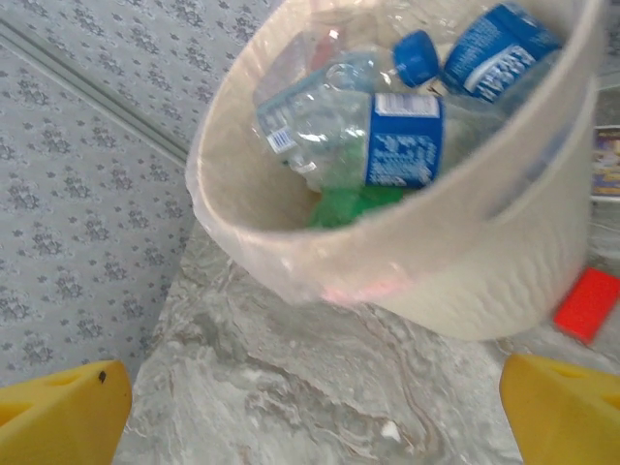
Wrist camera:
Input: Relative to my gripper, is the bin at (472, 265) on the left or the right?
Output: right
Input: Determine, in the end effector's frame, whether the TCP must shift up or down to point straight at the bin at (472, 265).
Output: down
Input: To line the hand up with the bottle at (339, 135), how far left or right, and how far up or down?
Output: 2.0 cm to the right, 2.1 cm up
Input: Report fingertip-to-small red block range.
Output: 33.9 cm
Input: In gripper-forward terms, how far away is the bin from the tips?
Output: 11.6 cm
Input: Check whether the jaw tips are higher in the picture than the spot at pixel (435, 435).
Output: yes
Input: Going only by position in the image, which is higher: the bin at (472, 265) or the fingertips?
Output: the bin at (472, 265)
